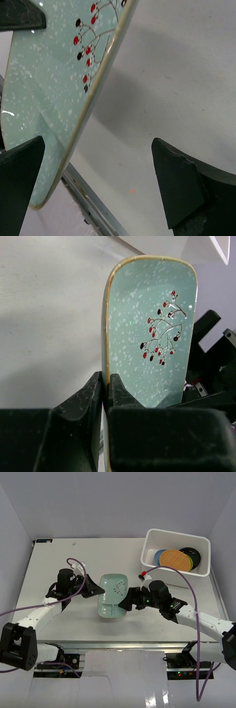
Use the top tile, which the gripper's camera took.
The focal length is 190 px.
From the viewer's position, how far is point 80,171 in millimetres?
328

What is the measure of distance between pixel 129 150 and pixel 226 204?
219 mm

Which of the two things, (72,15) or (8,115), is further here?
(8,115)

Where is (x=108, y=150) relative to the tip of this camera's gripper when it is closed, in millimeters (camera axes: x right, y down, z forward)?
(0, 31, 152)

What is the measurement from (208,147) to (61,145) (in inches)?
6.79

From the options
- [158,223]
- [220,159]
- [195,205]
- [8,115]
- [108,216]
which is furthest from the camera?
[108,216]

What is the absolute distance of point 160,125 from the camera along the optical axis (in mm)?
257

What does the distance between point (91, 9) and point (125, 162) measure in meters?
0.21

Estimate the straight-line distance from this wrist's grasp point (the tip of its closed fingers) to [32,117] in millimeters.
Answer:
59

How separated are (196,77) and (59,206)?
0.31 m

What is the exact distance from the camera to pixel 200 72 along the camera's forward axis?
23.5 cm

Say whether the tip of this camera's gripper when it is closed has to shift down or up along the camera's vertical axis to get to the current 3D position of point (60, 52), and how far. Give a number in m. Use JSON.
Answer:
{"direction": "up", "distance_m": 0.066}

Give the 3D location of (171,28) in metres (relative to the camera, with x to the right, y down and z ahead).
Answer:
(0.071, -0.117, 0.259)

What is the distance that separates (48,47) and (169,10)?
190 mm

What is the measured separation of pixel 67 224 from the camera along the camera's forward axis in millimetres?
334

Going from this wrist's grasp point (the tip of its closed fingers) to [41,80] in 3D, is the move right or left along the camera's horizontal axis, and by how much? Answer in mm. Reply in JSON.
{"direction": "left", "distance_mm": 46}

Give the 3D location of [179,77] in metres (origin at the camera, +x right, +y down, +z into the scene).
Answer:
(0.077, -0.050, 0.248)

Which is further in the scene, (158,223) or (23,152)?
(158,223)

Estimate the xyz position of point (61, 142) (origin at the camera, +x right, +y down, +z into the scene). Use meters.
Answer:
(-0.037, 0.016, 0.124)

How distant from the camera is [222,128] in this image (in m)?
0.22

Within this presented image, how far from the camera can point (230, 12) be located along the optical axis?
0.22 meters

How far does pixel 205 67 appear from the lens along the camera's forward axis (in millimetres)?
232

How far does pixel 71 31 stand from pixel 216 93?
0.573 ft

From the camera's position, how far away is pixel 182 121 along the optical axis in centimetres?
24.2

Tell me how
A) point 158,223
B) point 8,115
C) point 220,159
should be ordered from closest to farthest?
point 8,115
point 220,159
point 158,223

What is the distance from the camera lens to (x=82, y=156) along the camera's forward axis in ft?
1.08

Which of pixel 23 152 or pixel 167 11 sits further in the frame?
pixel 167 11
